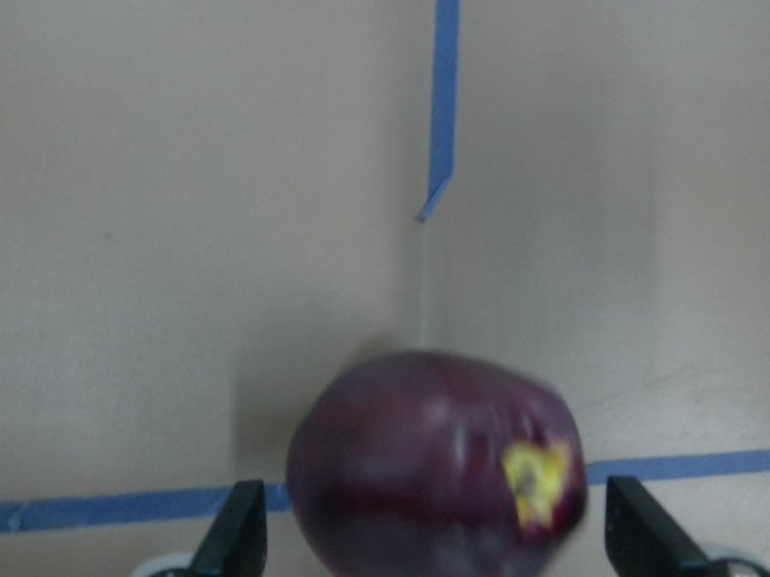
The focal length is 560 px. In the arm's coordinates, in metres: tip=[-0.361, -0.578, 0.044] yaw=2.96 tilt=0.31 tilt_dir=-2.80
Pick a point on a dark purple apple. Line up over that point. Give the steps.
Dark purple apple: at (434, 465)
Going straight down, the gripper lands at: (431, 490)
Error right in the image: about -0.002 m
Error up in the image: about 0.009 m
Image right, in the arm's axes = (cos(yaw), sin(yaw)) = (cos(2.96), sin(2.96)) = (-0.984, 0.181)
Image up, in the arm's axes = (-sin(yaw), cos(yaw)) = (-0.181, -0.984)
Move = error right * image right + error up * image up = -0.002 * (-0.984, 0.181) + 0.009 * (-0.181, -0.984) = (0.000, -0.009) m
Target = tip + move = (-0.361, -0.578) + (0.000, -0.009) = (-0.361, -0.587) m
Distance to move = sqrt(0.000^2 + (-0.009)^2) = 0.009 m
Lined up already (within 0.02 m)? 0.009 < 0.02, so yes
